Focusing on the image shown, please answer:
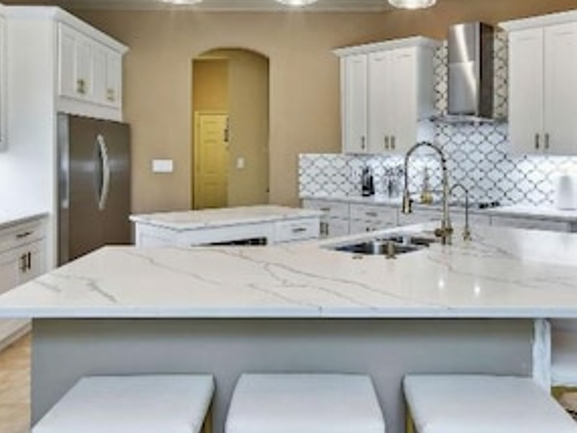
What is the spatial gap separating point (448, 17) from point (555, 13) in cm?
110

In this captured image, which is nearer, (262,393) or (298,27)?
(262,393)

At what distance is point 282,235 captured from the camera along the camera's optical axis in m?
4.40

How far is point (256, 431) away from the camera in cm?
171

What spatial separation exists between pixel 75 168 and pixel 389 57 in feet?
9.55

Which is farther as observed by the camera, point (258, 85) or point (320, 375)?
point (258, 85)

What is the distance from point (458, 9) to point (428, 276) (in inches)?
162

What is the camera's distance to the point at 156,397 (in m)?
1.85

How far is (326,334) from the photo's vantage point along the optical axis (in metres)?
2.14

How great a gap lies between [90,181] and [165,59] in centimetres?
170

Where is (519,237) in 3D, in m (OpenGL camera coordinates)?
(1.16, -0.10, -3.06)

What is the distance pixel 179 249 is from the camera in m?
2.71

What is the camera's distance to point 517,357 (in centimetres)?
210

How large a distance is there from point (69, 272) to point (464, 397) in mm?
1409

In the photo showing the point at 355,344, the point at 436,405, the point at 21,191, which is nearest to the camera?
the point at 436,405

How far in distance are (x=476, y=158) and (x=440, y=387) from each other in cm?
390

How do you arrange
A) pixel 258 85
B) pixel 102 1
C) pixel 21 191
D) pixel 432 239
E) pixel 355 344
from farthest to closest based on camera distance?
pixel 258 85
pixel 102 1
pixel 21 191
pixel 432 239
pixel 355 344

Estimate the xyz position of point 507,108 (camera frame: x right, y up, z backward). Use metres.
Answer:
(1.88, 0.93, -5.12)

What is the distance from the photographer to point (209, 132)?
843cm

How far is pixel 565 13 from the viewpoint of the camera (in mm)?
4421

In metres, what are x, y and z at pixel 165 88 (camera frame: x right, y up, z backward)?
(-1.24, 1.32, -6.21)

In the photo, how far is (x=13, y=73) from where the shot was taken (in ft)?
15.1

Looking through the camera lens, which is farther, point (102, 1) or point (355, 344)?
point (102, 1)
